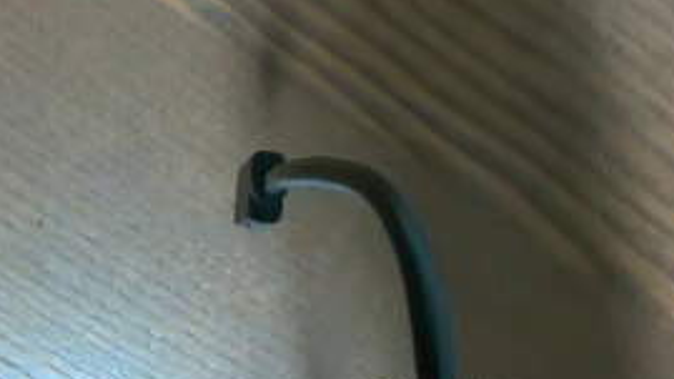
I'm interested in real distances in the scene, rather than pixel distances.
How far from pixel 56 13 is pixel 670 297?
0.722 feet

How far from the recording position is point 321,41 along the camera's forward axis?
0.26 meters

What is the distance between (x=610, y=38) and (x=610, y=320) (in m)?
0.10

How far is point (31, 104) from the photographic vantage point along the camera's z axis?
9.70 inches

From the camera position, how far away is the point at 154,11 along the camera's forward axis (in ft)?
0.83

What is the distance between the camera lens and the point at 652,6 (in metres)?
0.28

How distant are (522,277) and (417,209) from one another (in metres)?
0.04

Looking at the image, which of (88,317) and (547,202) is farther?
(547,202)

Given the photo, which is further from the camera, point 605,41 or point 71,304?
point 605,41

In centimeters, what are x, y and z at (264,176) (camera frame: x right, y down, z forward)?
(-2.1, -0.4, 25.4)

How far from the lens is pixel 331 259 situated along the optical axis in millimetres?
259

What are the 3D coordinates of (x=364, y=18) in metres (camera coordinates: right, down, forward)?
(0.010, -0.055, 0.263)

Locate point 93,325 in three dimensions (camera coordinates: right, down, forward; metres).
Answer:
(-0.069, 0.039, 0.247)

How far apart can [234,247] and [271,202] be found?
18 mm

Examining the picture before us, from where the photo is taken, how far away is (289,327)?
0.839 ft

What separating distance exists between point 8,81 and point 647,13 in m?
0.21

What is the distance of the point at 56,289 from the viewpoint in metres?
0.25

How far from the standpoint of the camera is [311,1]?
0.26m

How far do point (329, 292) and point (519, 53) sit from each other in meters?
0.10

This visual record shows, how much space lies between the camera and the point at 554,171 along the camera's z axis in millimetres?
272

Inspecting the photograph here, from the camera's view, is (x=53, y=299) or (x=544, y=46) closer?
(x=53, y=299)
